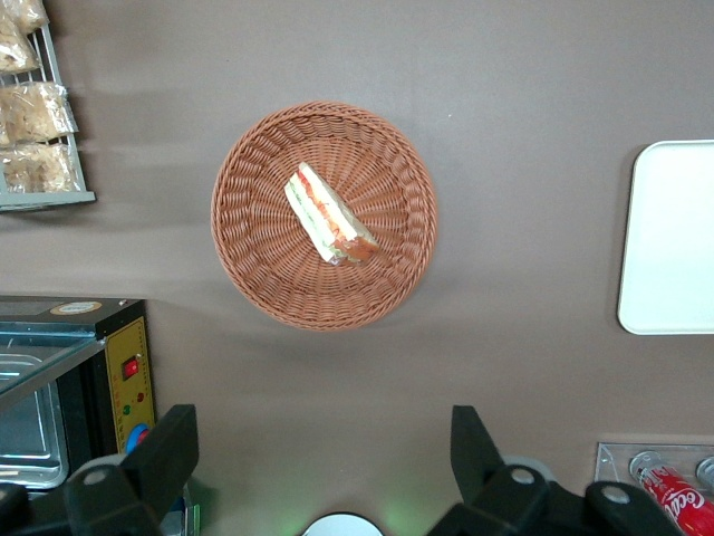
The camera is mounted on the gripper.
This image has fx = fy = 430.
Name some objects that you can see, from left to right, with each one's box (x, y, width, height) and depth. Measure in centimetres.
1. gray wire rack: [0, 25, 96, 187], 57.3 cm
2. packaged bread: [0, 82, 77, 61], 56.1 cm
3. packaged bread: [0, 144, 80, 49], 56.5 cm
4. black toaster oven: [0, 296, 155, 195], 53.0 cm
5. brown wicker basket: [212, 102, 224, 229], 61.2 cm
6. packaged bread: [284, 162, 95, 103], 49.2 cm
7. white tray: [618, 141, 96, 194], 60.1 cm
8. red soda can: [629, 451, 85, 85], 55.8 cm

